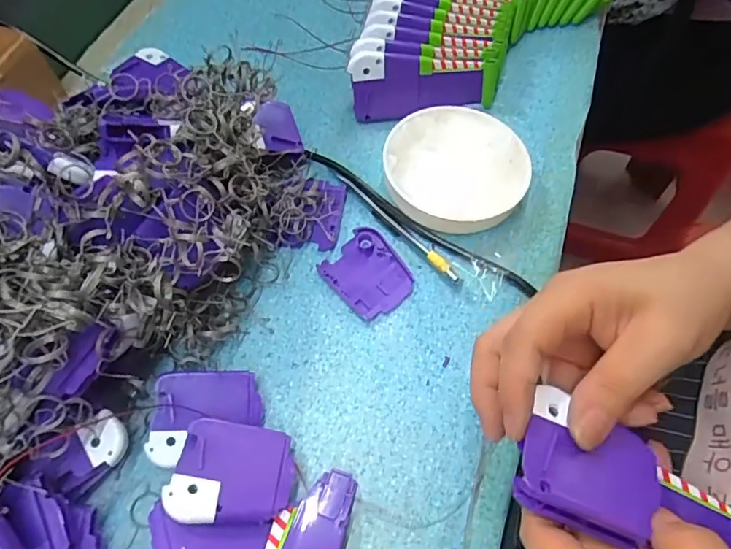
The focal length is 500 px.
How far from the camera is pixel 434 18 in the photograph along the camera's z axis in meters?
0.418

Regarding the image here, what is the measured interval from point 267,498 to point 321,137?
27.4 cm

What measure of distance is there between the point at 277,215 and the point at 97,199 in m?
0.112

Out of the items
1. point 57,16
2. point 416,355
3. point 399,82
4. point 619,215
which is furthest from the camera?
point 57,16

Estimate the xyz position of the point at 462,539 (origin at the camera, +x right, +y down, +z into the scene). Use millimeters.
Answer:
(54, 147, 279)

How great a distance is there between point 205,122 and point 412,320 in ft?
0.596

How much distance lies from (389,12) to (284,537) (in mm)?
390

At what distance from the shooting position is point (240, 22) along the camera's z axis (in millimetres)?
473

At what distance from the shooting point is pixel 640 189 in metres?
1.320

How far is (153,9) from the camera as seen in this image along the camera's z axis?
1.565ft

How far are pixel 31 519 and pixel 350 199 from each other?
0.271 m

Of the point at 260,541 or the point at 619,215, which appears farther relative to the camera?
the point at 619,215

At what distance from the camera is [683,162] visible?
806 millimetres

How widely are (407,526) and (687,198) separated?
822 millimetres

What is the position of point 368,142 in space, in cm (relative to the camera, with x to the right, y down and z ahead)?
(0.3, -10.8, 41.1)

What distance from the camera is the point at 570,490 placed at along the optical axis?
20.8 centimetres

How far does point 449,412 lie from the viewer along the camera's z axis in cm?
31.2

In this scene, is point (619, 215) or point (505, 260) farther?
point (619, 215)

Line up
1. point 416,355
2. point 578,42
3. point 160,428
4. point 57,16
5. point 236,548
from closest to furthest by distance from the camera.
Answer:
1. point 236,548
2. point 160,428
3. point 416,355
4. point 578,42
5. point 57,16

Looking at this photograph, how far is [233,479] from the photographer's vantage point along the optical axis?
265mm

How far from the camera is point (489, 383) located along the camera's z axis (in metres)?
0.249

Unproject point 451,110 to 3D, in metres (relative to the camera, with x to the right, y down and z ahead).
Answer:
(0.068, -0.129, 0.395)

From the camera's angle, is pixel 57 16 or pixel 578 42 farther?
pixel 57 16
